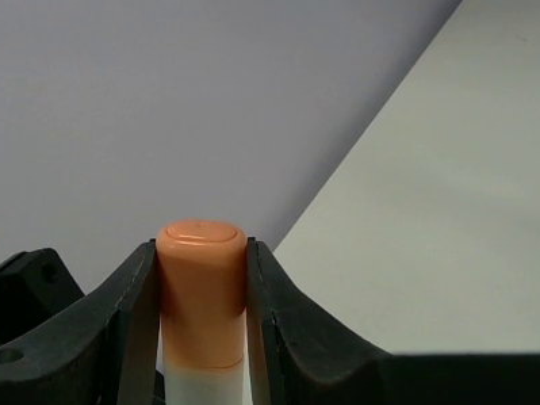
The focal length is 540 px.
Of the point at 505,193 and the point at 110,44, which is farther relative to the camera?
the point at 110,44

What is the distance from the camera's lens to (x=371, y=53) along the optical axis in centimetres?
64.7

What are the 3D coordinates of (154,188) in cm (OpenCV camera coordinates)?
(-12.7, -1.5, 58.1)

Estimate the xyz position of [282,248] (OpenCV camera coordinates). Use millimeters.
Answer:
(13, 52, 614)

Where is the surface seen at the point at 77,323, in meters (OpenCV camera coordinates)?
(-0.033, 0.021, 0.090)

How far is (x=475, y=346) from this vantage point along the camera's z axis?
15.30 inches

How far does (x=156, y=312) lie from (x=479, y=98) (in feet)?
1.573

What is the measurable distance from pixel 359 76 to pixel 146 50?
0.258 meters

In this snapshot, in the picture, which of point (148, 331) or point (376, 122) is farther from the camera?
point (376, 122)

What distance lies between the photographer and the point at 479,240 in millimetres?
437

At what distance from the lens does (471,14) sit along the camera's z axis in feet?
2.022

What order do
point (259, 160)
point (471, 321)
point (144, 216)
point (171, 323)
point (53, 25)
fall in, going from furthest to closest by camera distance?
point (259, 160) > point (144, 216) > point (53, 25) > point (471, 321) > point (171, 323)

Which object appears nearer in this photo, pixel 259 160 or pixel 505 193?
pixel 505 193

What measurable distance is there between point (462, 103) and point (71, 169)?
40.1 cm

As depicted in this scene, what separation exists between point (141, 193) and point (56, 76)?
0.150 metres

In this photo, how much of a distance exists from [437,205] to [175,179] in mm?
274

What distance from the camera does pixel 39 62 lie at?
1.636 feet

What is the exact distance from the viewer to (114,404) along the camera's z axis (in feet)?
0.261

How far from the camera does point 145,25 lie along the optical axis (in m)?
0.531

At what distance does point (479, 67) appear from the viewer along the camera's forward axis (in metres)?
0.555

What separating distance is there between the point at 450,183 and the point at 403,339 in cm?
15.0

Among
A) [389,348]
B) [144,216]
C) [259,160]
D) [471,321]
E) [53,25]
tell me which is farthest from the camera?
[259,160]

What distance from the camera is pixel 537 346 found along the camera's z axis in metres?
0.359
